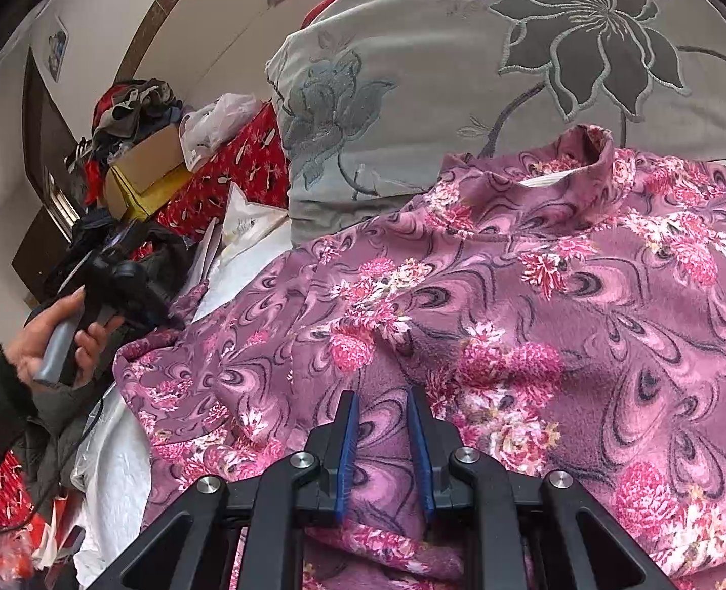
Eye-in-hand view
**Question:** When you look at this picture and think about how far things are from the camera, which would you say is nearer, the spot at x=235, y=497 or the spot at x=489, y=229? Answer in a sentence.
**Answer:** It looks like the spot at x=235, y=497 is nearer.

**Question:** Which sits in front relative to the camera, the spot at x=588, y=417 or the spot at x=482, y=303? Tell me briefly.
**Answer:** Looks like the spot at x=588, y=417.

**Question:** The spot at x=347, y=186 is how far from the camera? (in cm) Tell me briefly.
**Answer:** Maybe 28.0 cm.

